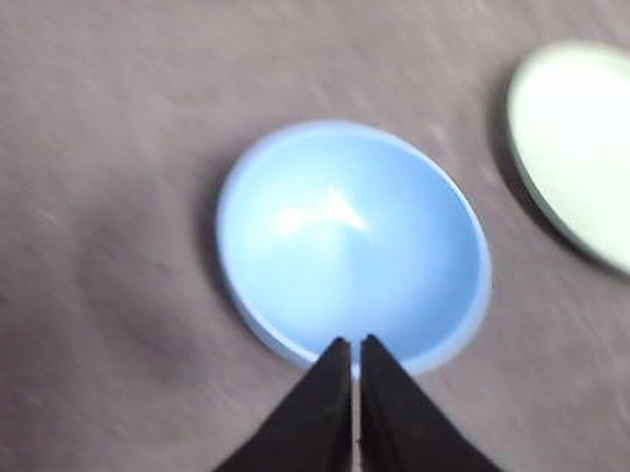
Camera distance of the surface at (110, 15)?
41.5 cm
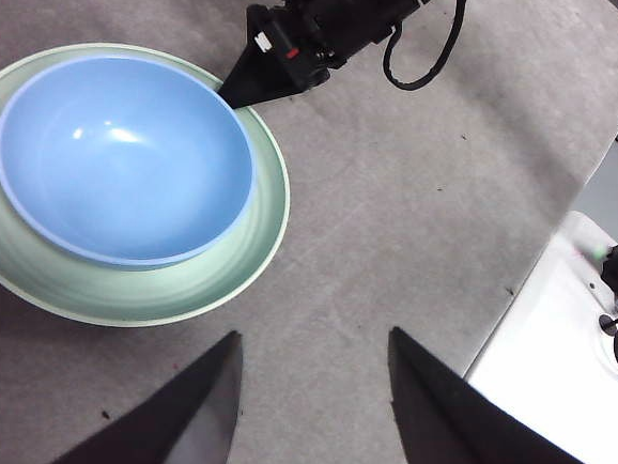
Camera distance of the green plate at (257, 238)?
31.1 cm
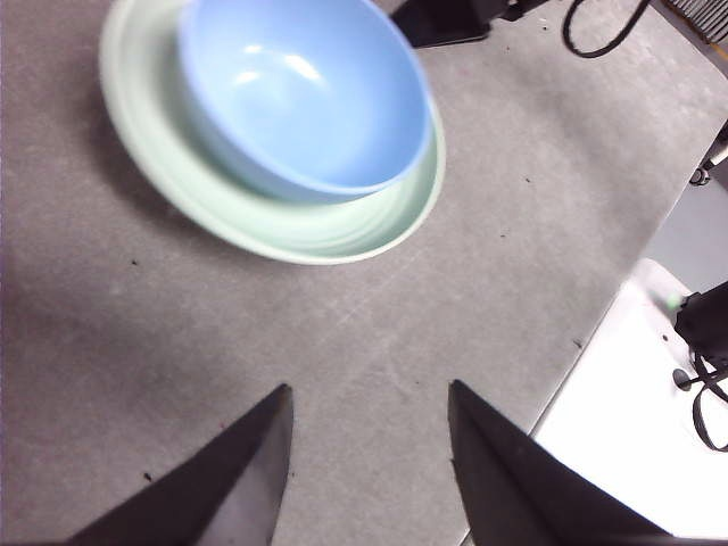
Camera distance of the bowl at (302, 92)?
36.4 cm
